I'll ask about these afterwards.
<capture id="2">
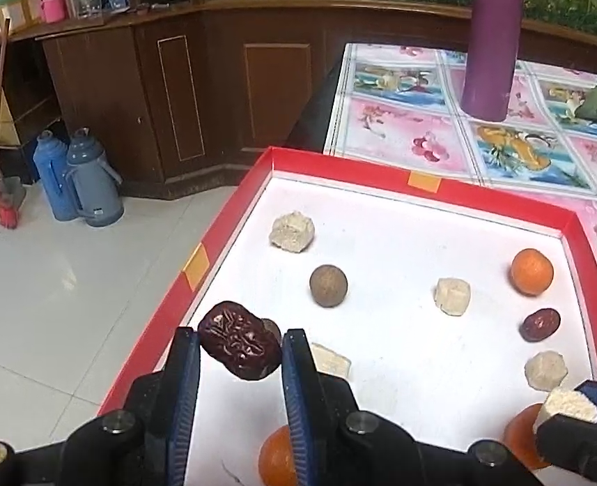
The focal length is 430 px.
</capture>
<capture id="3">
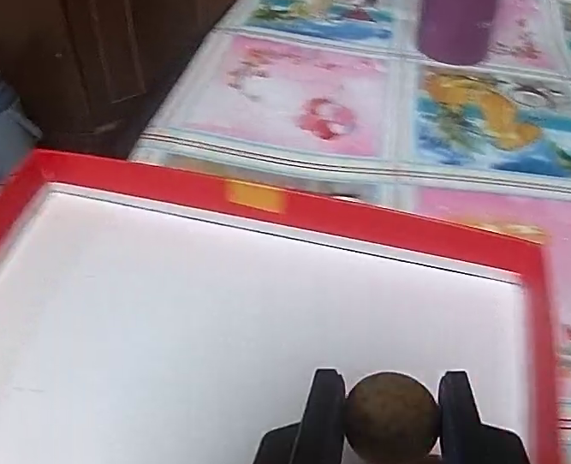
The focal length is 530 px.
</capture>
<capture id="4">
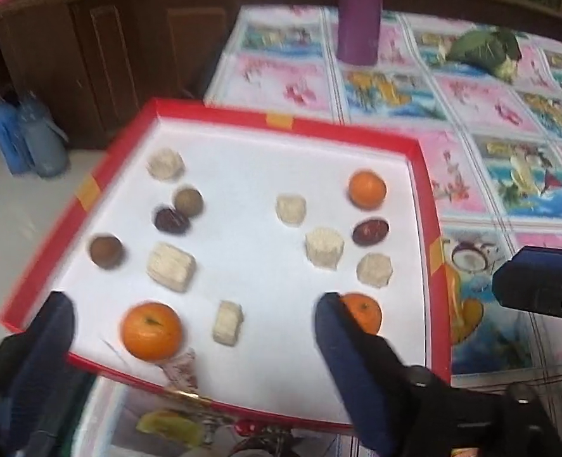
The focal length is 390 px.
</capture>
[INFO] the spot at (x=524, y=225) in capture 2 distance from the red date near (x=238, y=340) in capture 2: 28 centimetres
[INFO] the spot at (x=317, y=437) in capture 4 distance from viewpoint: 20 centimetres
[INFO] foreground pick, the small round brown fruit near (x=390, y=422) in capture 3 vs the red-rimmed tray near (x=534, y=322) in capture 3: the small round brown fruit
